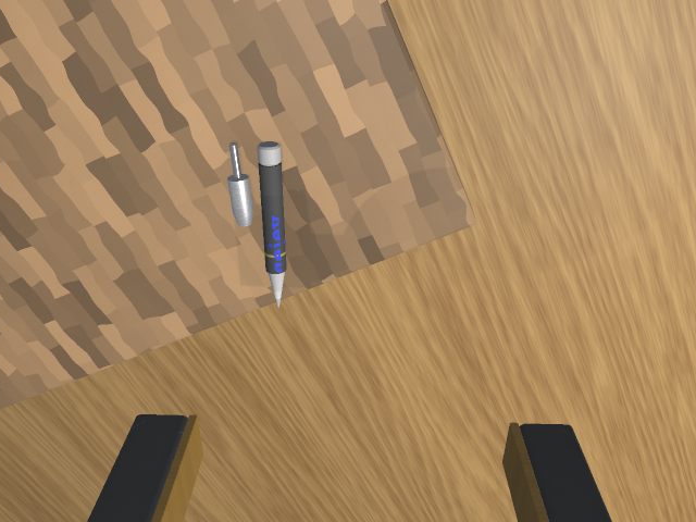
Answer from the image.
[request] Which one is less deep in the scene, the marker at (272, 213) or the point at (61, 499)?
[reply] the marker at (272, 213)
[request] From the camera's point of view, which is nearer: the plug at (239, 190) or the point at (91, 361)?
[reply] the plug at (239, 190)
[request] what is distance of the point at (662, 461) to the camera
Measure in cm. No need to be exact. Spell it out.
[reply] one hundred twenty-four centimetres
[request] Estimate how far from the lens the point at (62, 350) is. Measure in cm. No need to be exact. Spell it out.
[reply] thirty-seven centimetres
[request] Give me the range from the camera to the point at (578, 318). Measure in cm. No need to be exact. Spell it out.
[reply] one hundred eight centimetres
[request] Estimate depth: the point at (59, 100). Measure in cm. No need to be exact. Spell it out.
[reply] twenty-nine centimetres
